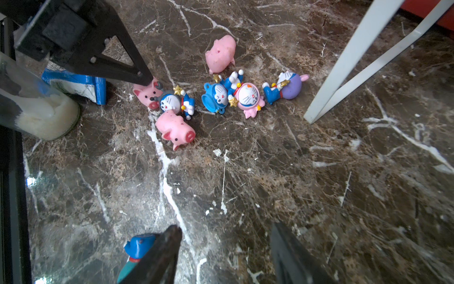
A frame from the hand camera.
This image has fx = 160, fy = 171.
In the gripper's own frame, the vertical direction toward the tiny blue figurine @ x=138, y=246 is down.
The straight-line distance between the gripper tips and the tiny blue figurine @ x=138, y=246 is 9.2 cm.
